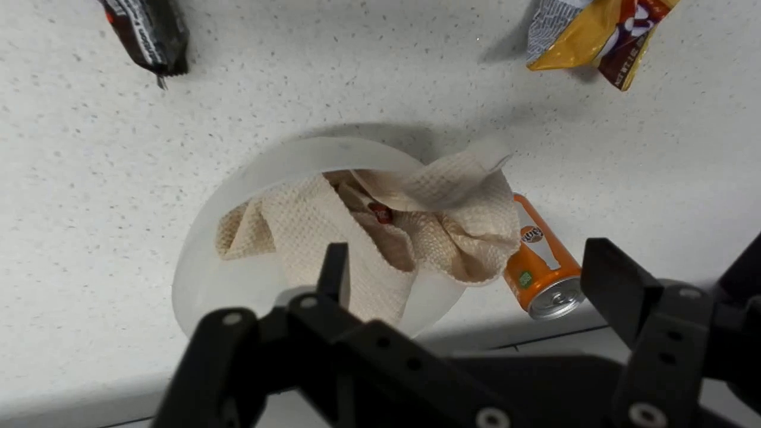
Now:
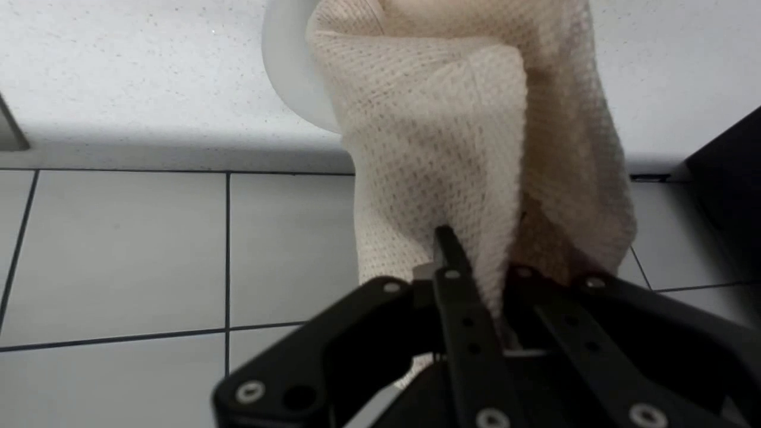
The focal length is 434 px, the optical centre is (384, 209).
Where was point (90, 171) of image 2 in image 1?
out of view
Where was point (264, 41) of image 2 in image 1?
[178, 314]
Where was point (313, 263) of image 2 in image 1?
out of view
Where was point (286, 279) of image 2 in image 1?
out of view
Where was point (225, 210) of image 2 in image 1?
out of view
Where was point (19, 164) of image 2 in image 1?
out of view
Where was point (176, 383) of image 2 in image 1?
out of view
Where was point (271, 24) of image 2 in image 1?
[181, 299]
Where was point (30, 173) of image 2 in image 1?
out of view
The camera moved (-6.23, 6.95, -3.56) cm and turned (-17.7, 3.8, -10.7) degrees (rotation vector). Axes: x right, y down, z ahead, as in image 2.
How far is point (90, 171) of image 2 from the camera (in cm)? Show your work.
In image 1: out of view, so can't triangulate
Estimated depth ≈ 50.5 cm
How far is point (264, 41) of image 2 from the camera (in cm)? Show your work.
In image 1: (178, 314)
Lens distortion: small
Without the rotation = (178, 314) rotated by (17.7, -3.8, 10.7) degrees = (141, 136)
Disparity in x = 141 − 264 = -123 px
Pixels from centre = 141 − 384 = -243 px
Depth = (focal length × move right − pixels from centre × move ahead) ÷ disparity = (434 × (-6.23) − (-243) × (-3.56)) ÷ (-123) = (-2703.82 − 865.08) ÷ (-123) = -3568.9 ÷ (-123) = 29.0 cm
